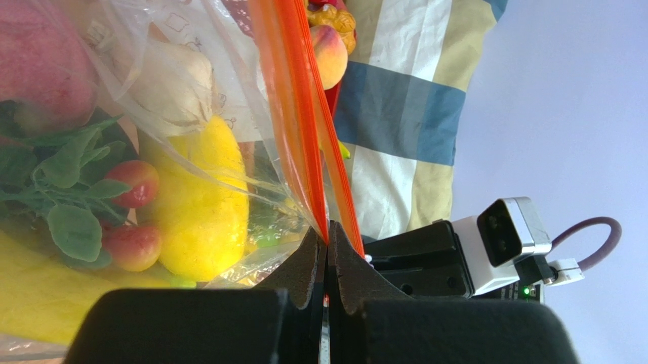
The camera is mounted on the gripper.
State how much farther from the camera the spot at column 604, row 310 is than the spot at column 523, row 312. 71.9 centimeters
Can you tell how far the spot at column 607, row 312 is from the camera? 75.0 centimeters
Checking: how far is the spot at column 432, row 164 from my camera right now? 69.5 centimeters
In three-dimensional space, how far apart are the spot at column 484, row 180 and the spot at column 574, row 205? 19.8 centimeters
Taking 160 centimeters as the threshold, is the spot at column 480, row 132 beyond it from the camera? no
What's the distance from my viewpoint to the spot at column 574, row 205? 72.8 centimeters
